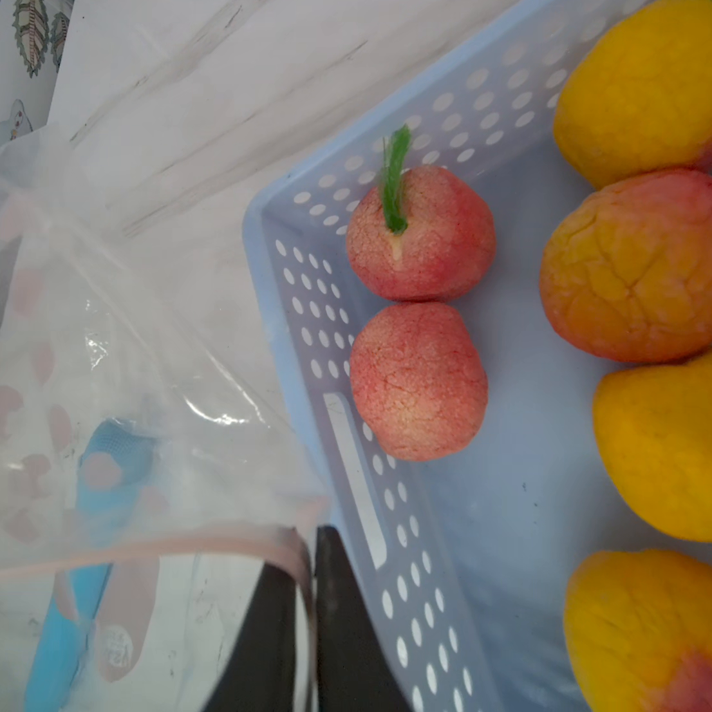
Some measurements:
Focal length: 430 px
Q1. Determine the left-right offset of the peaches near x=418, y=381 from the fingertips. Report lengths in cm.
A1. right by 4.5

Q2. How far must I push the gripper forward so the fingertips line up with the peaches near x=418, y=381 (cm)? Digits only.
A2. 8.1

